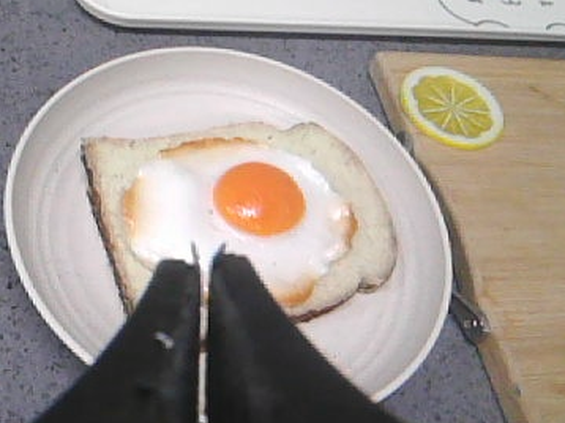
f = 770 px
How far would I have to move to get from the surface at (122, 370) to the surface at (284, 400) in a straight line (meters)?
Roughly 0.019 m
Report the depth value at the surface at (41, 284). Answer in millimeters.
Roughly 300 mm
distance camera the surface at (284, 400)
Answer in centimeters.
Roughly 8.0 cm
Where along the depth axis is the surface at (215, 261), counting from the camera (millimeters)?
Roughly 119 mm
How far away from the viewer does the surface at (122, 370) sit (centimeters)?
Roughly 8.6 cm
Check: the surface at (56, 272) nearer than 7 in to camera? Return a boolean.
False
